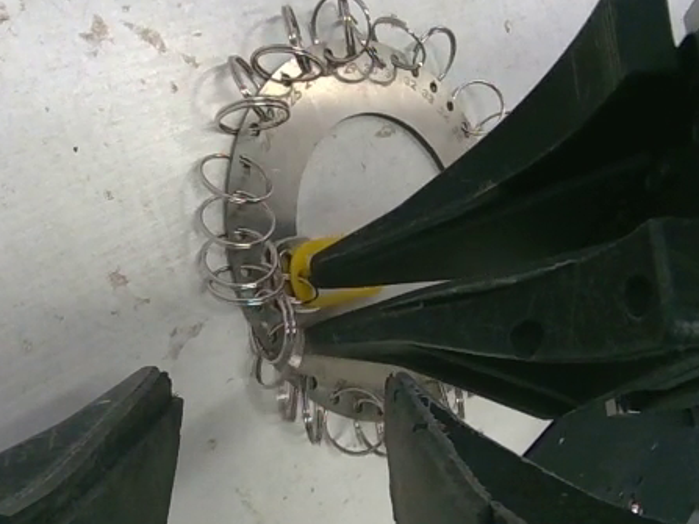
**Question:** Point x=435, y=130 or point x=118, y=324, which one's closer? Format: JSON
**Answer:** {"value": "point x=118, y=324"}

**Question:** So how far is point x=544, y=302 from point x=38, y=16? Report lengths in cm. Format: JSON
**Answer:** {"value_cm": 14.5}

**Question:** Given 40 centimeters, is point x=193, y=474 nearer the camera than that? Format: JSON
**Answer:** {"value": true}

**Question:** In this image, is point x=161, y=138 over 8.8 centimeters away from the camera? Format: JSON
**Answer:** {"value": true}

